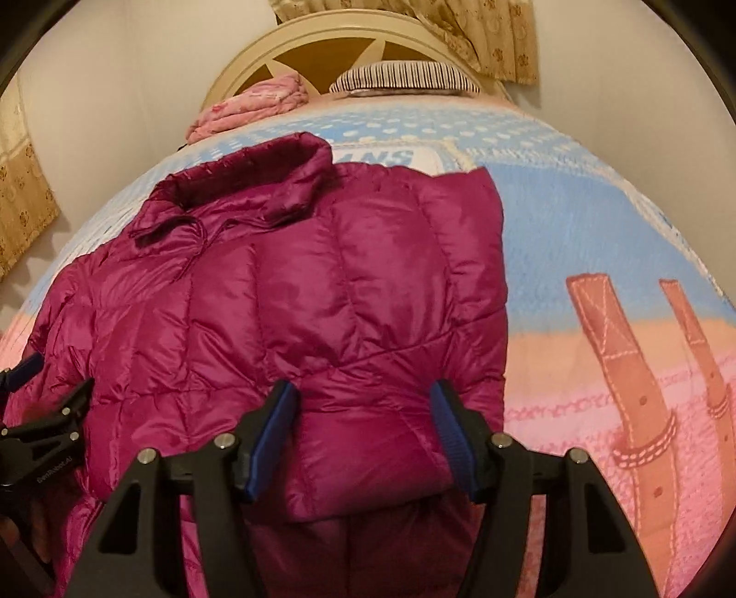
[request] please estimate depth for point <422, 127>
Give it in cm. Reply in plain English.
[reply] Estimated at 42.5 centimetres.
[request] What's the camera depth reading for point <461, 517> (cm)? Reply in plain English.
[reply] Point <461, 517> sits about 7.8 centimetres away.
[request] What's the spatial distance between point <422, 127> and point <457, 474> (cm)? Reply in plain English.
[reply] They're about 52.7 centimetres apart.
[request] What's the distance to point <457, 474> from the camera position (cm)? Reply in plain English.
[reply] Its depth is about 7.2 centimetres.
